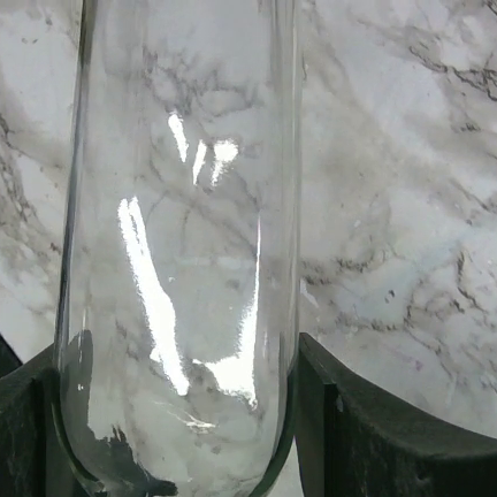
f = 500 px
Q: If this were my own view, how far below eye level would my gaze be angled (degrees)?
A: roughly 75°
